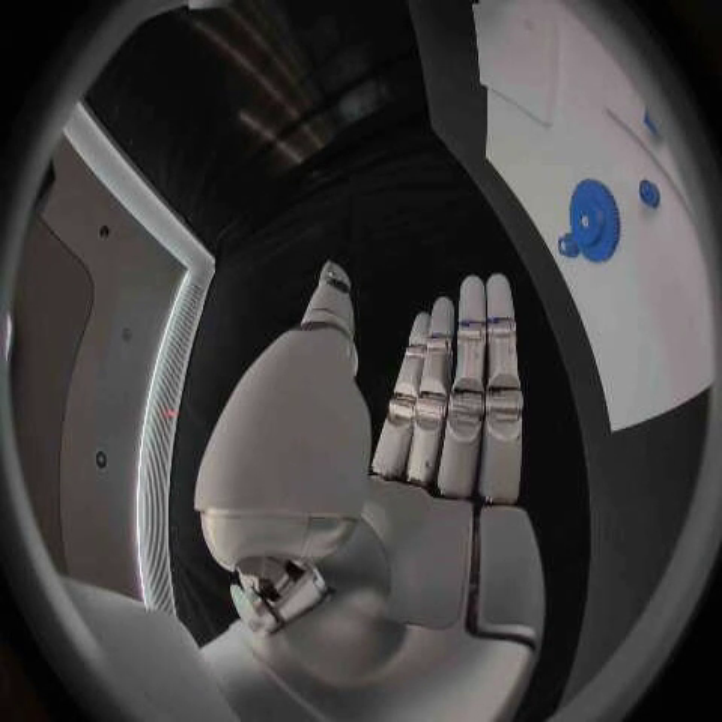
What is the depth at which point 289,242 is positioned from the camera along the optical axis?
1.05 meters

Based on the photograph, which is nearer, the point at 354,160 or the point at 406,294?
the point at 406,294

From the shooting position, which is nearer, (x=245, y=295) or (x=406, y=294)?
(x=406, y=294)

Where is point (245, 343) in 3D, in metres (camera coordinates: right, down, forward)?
(-0.603, -0.073, 0.937)

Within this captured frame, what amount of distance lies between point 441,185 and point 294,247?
31.70 inches

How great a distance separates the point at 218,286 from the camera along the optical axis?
4.088ft

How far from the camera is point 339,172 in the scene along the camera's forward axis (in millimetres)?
1035

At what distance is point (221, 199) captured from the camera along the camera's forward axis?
1.03 m

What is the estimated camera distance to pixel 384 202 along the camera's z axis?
871 millimetres

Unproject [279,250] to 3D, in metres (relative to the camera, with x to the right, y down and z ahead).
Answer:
(-0.499, -0.524, 1.068)

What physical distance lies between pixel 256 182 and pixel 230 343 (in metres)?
0.86

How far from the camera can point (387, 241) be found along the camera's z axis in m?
0.79

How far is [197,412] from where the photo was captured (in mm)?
941

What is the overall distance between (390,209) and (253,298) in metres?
0.81

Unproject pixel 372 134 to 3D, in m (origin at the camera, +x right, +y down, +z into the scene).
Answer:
(0.050, -1.093, 0.932)

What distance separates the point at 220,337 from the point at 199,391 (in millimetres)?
297

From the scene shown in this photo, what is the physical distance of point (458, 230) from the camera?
2.251 ft

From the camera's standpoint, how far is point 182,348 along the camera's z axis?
110.0 cm

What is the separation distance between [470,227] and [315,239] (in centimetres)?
74.0

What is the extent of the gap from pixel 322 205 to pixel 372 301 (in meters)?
0.69

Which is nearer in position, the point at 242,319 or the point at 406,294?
the point at 406,294
